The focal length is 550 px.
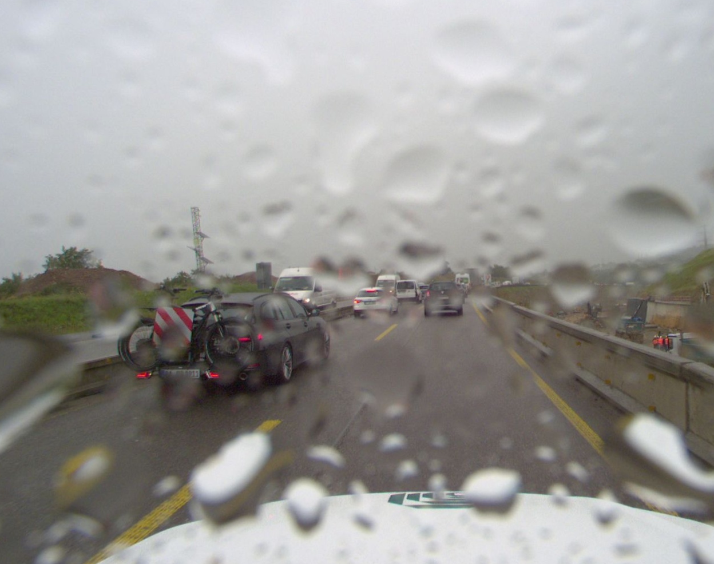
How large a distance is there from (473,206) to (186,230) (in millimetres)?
24929

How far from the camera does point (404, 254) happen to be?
25275 millimetres

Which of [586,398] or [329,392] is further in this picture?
[329,392]

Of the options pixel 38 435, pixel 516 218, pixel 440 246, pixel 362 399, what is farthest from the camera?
pixel 516 218

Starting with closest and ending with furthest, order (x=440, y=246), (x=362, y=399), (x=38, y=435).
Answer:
(x=38, y=435) → (x=362, y=399) → (x=440, y=246)

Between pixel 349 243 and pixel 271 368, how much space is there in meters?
18.3

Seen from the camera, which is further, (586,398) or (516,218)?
(516,218)

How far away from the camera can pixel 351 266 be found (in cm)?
2568

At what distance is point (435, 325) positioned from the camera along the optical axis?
24891 mm

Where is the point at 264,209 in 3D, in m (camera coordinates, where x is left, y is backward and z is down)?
(1.14, -7.39, -0.92)

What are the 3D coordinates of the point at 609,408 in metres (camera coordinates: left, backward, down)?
(-3.18, -6.59, 1.56)

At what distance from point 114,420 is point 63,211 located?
2.48 m

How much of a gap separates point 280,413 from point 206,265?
2.10 m

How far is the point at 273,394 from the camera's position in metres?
7.77

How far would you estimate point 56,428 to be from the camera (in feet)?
22.2

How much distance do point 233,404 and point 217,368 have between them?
58cm

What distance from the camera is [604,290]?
22.1ft

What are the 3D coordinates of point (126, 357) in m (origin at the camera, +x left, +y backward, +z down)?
(2.70, -7.07, 0.89)

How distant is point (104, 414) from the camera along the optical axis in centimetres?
692

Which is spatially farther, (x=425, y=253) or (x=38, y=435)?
(x=425, y=253)

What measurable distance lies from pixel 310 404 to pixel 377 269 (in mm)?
18250

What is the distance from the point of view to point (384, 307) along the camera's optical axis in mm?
25417

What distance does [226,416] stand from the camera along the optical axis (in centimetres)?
719
